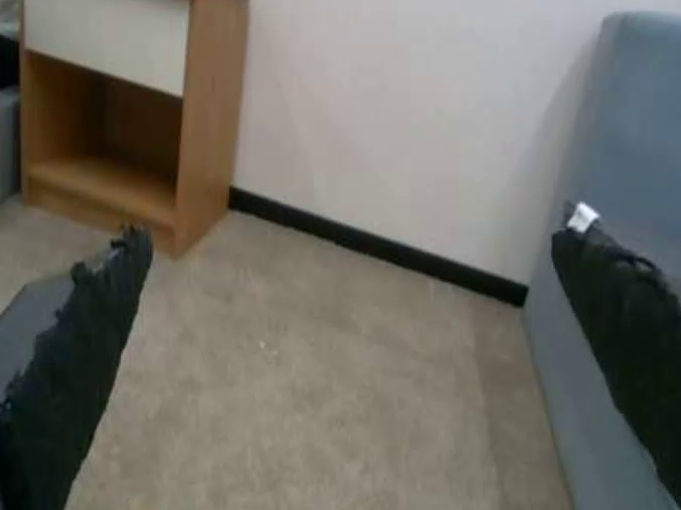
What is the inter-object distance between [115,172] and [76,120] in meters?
0.148

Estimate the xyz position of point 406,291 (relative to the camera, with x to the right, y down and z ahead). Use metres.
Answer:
(0.161, 0.067, 1.220)

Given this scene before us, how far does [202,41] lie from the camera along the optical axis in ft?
3.284

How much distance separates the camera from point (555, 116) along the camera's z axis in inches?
46.52

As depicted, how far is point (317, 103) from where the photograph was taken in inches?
50.01

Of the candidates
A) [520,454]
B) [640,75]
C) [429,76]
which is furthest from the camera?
[429,76]

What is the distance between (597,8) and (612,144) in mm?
257

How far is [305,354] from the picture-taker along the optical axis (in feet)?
3.014

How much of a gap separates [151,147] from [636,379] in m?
1.387

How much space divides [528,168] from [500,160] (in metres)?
0.068

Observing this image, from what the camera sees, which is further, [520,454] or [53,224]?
[53,224]

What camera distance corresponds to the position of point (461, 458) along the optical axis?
802mm

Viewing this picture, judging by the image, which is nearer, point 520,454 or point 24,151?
point 520,454

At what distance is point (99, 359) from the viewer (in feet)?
0.320

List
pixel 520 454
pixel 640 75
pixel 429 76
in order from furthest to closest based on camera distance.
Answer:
pixel 429 76 > pixel 640 75 > pixel 520 454

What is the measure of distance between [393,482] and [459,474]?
0.116 m

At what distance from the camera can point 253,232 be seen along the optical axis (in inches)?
49.97

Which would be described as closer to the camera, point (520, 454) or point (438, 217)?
point (520, 454)

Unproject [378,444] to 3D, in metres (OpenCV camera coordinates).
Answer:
(0.059, 0.224, 0.778)

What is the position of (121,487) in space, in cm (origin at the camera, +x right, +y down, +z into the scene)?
(-27.6, 21.9, 60.0)

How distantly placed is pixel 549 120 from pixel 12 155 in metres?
1.256

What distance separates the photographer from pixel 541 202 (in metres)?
1.234

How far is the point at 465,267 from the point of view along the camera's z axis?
1.303 metres
